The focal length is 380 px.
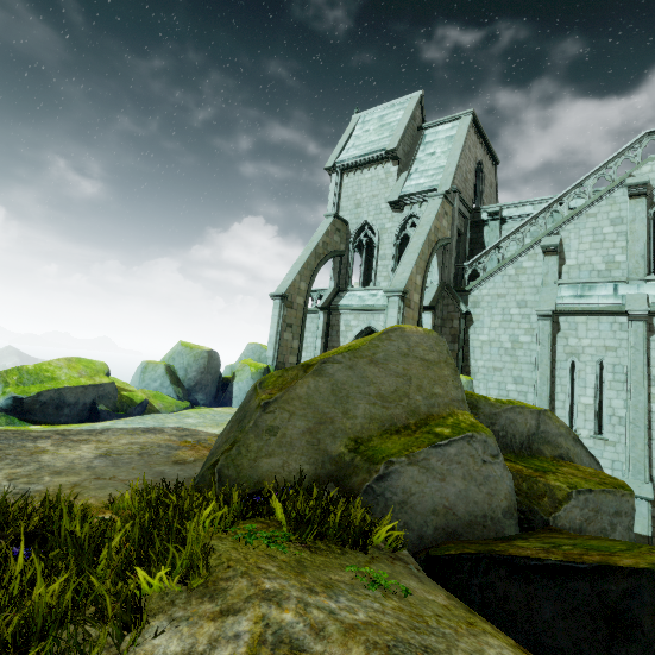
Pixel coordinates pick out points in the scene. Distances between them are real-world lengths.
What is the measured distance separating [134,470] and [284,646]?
5.91 m

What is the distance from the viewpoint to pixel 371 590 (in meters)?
3.02

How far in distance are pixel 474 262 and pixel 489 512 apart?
16011 mm

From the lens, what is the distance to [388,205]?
75.0 feet

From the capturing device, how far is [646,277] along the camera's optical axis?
591 inches

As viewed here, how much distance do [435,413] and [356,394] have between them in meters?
1.57

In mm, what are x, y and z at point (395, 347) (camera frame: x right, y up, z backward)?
(1425, -410, -7945)

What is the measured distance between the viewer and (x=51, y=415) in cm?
1074

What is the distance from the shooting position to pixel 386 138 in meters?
23.8

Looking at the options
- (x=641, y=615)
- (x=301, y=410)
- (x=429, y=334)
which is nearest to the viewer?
(x=641, y=615)

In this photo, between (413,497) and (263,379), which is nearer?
(413,497)

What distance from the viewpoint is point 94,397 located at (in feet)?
38.8

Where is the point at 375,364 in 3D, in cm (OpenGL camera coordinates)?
(96, -72, -761)

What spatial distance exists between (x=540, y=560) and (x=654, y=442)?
14380 millimetres

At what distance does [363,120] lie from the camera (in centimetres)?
2710

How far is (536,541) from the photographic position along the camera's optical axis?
480 centimetres

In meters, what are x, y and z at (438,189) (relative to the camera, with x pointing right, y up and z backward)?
(6.02, 7.52, -20.32)

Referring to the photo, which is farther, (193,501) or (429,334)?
(429,334)

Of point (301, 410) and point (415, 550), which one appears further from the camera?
point (301, 410)

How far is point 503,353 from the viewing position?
1831 centimetres

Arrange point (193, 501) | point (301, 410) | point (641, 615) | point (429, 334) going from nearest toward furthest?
point (641, 615) < point (193, 501) < point (301, 410) < point (429, 334)

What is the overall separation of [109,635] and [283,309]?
720 inches

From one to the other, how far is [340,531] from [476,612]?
1.41m
